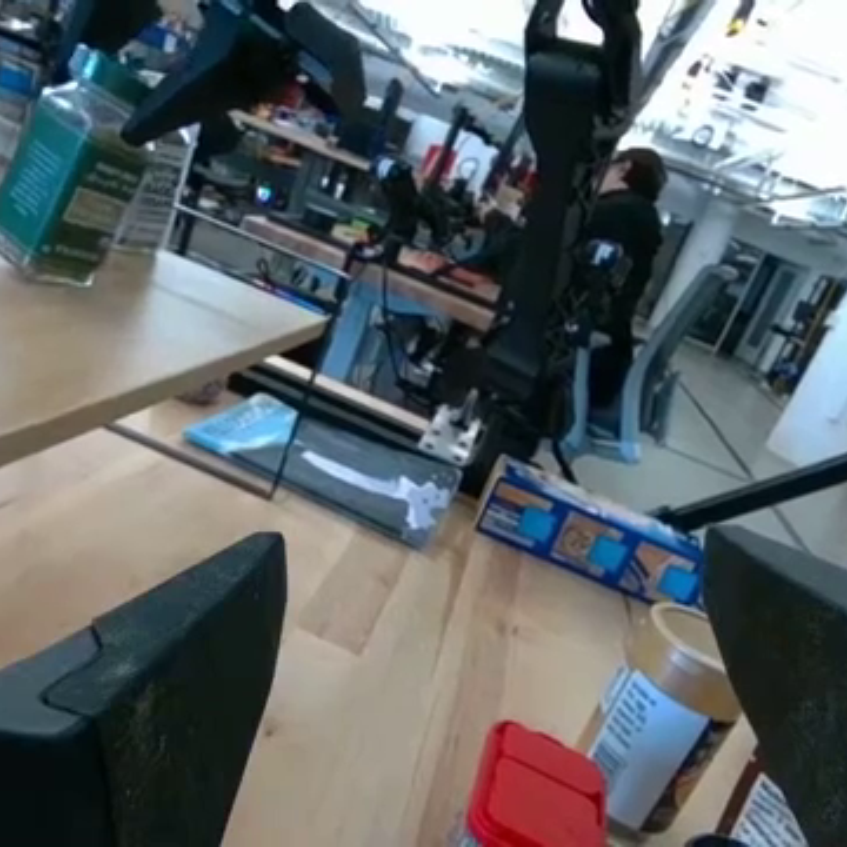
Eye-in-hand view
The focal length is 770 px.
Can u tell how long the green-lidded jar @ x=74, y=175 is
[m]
The longest side of the green-lidded jar @ x=74, y=175 is approximately 0.109 m.

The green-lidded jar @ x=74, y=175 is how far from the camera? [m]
By my estimate, the green-lidded jar @ x=74, y=175 is 0.351 m from the camera.

